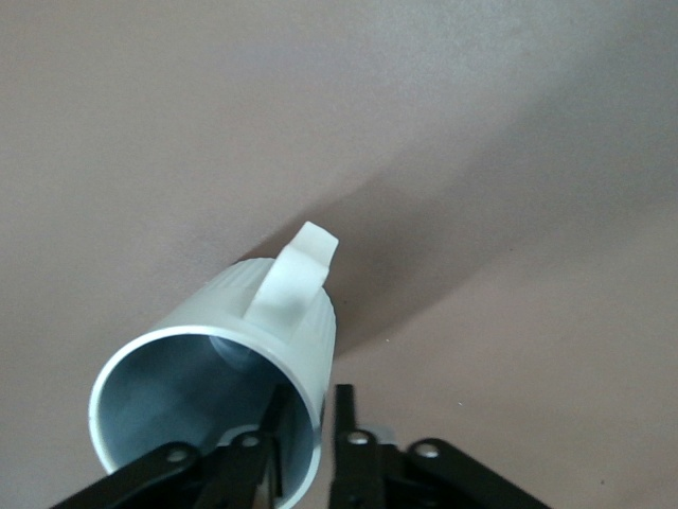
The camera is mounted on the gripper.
Fingertips to the cup @ (x=244, y=339): how far? Round it. Spell it out.
=> two inches
